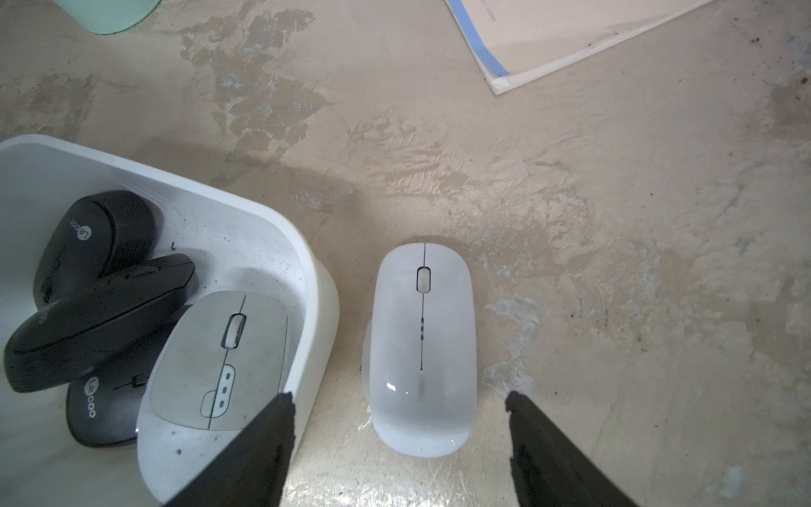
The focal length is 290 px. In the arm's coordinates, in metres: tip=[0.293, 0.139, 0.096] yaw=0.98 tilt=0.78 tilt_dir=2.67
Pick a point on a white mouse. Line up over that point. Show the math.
White mouse: pixel (418, 365)
Where the gripper would land: (414, 391)
Gap right in the picture ≈ 0.002 m
Gap up in the picture ≈ 0.012 m
Picture right, in the arm's axes = (cos(yaw), sin(yaw)) = (cos(0.98), sin(0.98)) = (0.557, 0.830)
Picture up, in the arm's axes = (-sin(yaw), cos(yaw)) = (-0.830, 0.557)
Move = gap right × picture right + gap up × picture up = 0.002 × (0.557, 0.830) + 0.012 × (-0.830, 0.557) = (-0.009, 0.008) m
New position = tip + move = (0.293, 0.139) + (-0.009, 0.008) = (0.284, 0.147) m
Distance to move = √((-0.009)² + 0.008²) = 0.012 m
Lined up before the move (within 0.02 m)? 0.012 < 0.02, so yes
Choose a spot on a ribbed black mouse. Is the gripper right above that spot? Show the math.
Ribbed black mouse: pixel (85, 328)
Where the gripper would land: (414, 391)
Gap right in the picture ≈ -0.177 m
Gap up in the picture ≈ 0.028 m
Picture right, in the arm's axes = (cos(yaw), sin(yaw)) = (cos(0.98), sin(0.98)) = (0.557, 0.830)
Picture up, in the arm's axes = (-sin(yaw), cos(yaw)) = (-0.830, 0.557)
Move = gap right × picture right + gap up × picture up = -0.177 × (0.557, 0.830) + 0.028 × (-0.830, 0.557) = (-0.122, -0.131) m
New position = tip + move = (0.293, 0.139) + (-0.122, -0.131) = (0.171, 0.008) m
Distance to move = √((-0.122)² + (-0.131)²) = 0.179 m
Lined up (within 0.02 m)? 0.179 ≥ 0.02, so no
